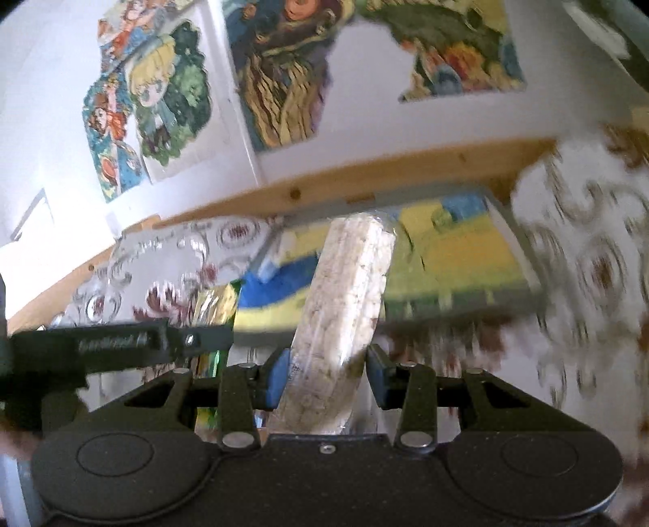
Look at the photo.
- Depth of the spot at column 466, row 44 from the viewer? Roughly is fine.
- 36 centimetres.
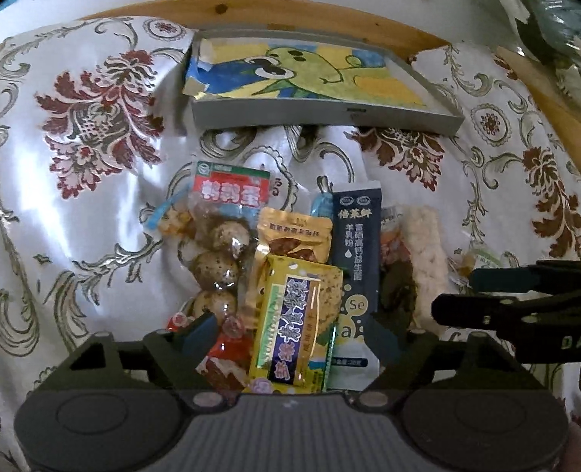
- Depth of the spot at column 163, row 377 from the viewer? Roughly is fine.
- 7 centimetres.
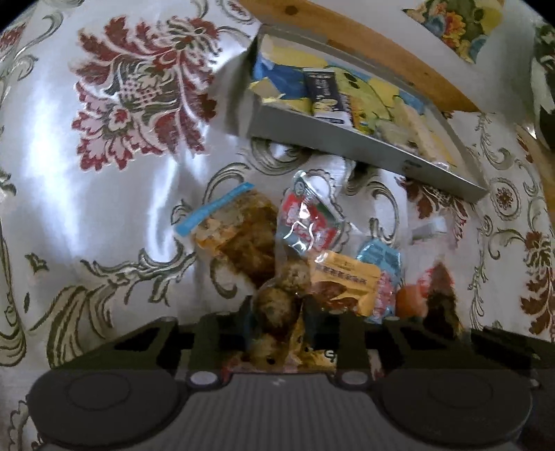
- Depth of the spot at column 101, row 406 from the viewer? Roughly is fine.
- 4 centimetres.
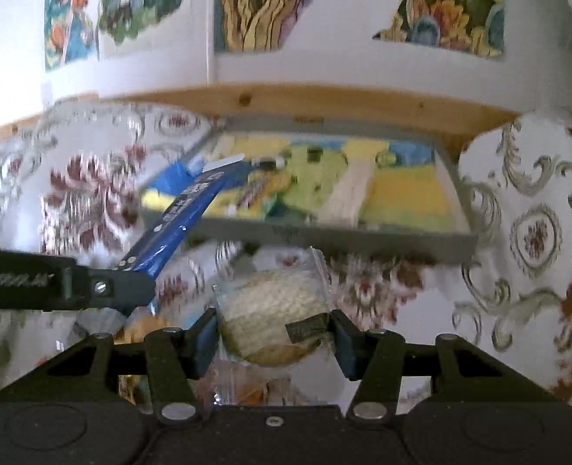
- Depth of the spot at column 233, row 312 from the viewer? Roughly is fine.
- 13 centimetres.
